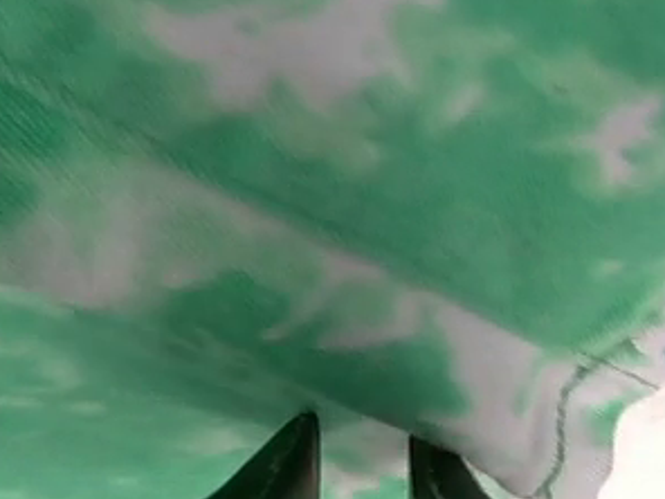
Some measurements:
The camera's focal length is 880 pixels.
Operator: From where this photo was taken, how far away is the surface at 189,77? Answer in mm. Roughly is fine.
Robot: 99 millimeters.
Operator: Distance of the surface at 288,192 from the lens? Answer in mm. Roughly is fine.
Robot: 111 millimeters.
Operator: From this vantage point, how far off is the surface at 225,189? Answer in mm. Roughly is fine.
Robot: 110 millimeters.
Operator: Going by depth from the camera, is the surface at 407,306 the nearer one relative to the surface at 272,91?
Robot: No.
